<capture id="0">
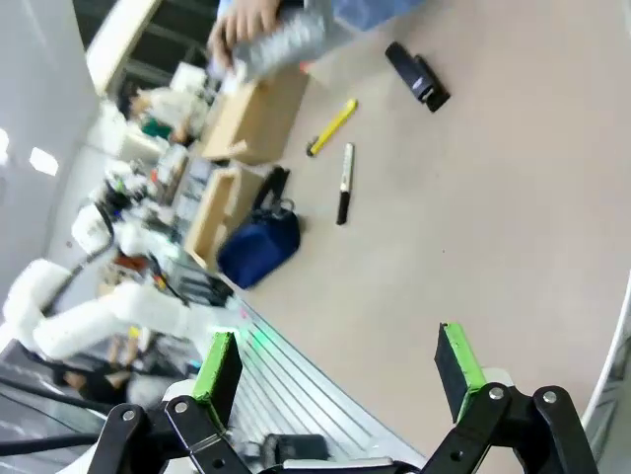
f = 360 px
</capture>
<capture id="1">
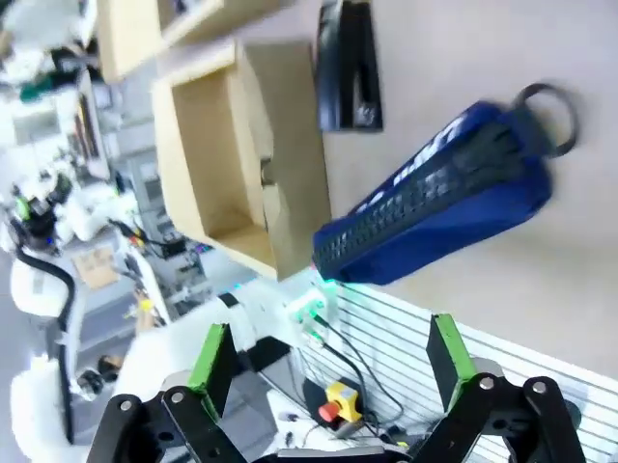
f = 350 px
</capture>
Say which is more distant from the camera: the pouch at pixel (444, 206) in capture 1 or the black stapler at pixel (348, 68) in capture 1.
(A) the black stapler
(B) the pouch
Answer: (A) the black stapler
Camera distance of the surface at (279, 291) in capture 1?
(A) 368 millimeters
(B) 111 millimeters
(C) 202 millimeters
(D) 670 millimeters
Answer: (D) 670 millimeters
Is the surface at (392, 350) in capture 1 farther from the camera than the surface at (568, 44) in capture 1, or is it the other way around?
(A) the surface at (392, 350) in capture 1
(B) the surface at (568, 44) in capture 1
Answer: (A) the surface at (392, 350) in capture 1
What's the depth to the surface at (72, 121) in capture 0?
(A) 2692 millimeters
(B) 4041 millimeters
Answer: (B) 4041 millimeters
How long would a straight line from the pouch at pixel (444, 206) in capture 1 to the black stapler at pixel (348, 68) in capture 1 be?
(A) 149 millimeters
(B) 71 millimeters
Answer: (A) 149 millimeters
